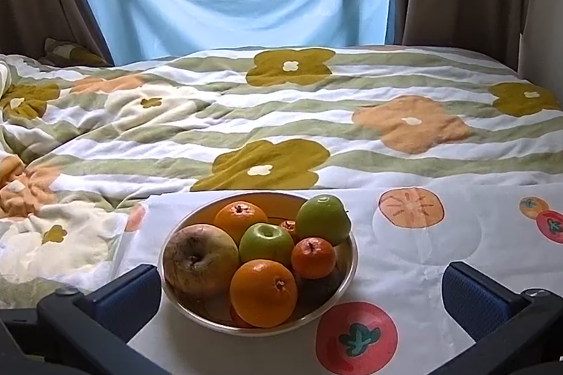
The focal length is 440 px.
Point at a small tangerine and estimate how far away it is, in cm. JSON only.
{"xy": [313, 257], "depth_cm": 37.4}
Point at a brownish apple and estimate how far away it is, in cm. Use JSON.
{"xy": [200, 259], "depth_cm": 38.7}
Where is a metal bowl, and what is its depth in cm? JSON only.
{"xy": [345, 270], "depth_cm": 41.5}
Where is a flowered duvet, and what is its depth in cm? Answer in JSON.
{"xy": [250, 125], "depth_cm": 108.8}
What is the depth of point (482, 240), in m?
0.478
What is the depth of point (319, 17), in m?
1.695
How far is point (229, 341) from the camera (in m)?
0.380
